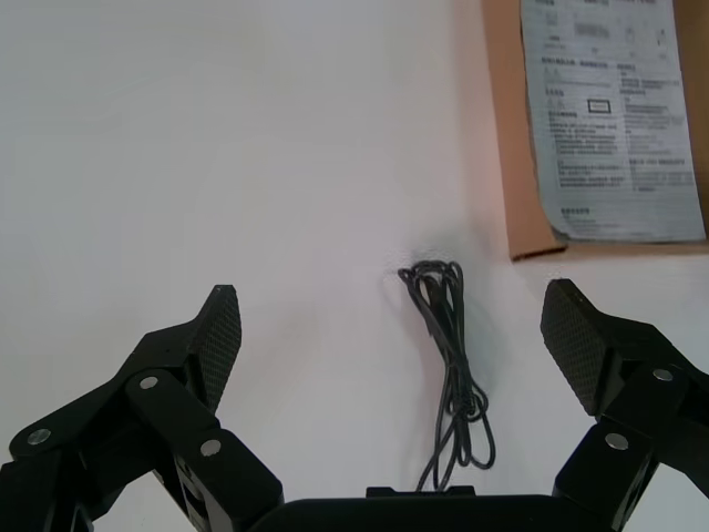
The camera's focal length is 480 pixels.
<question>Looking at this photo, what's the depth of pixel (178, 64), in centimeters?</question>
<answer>26.7 centimeters</answer>
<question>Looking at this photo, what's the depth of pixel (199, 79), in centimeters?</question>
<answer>27.0 centimeters</answer>
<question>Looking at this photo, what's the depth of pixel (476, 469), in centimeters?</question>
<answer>29.2 centimeters</answer>
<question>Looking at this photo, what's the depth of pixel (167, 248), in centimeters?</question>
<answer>25.4 centimeters</answer>
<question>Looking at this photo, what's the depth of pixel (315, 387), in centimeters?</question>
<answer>26.9 centimeters</answer>
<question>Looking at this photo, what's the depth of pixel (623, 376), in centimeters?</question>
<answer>10.8 centimeters</answer>
